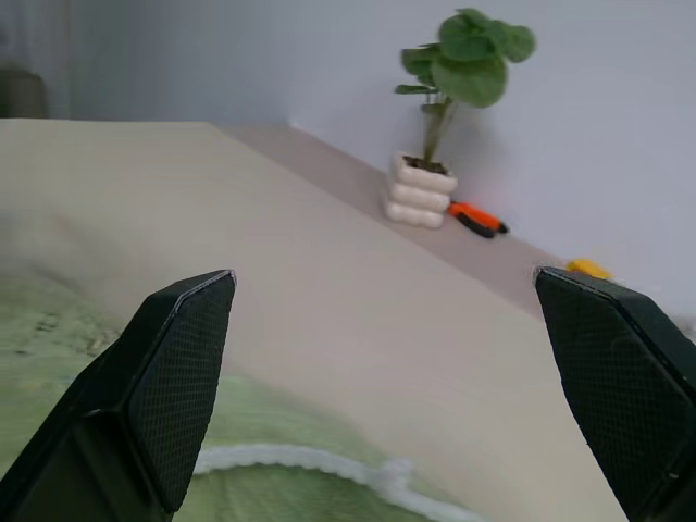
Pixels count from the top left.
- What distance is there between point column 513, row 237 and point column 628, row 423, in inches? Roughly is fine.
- They're about 24 inches apart.
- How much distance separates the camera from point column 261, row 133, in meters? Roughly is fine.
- It's 0.79 meters away.
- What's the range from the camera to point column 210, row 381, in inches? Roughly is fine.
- Roughly 3 inches from the viewpoint.
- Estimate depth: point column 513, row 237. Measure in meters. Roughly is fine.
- It's about 0.65 meters away.
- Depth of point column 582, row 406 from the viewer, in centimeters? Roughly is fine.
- Maybe 8 centimeters.
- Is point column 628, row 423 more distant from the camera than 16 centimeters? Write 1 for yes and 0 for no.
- 0
